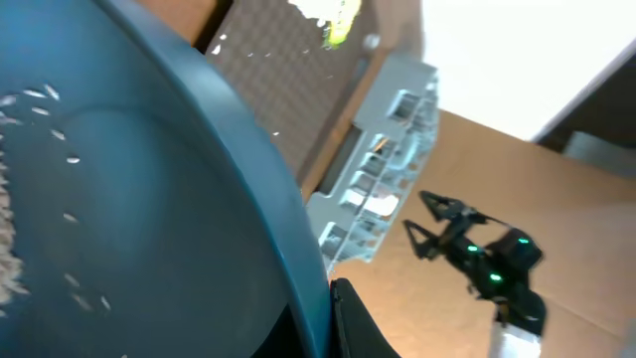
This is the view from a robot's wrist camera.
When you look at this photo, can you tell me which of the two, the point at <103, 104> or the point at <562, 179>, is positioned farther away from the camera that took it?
Probably the point at <562, 179>.
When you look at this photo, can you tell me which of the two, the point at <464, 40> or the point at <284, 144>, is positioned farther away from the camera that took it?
The point at <464, 40> is farther.
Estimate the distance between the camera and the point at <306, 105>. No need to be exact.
About 46 centimeters from the camera.
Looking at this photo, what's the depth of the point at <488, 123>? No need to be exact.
Its depth is about 106 centimeters.
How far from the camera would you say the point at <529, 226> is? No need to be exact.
97 centimeters, roughly.
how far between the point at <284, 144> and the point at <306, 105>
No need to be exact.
About 6 centimeters.
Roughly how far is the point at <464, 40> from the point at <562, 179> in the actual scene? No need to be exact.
58 centimeters or so.
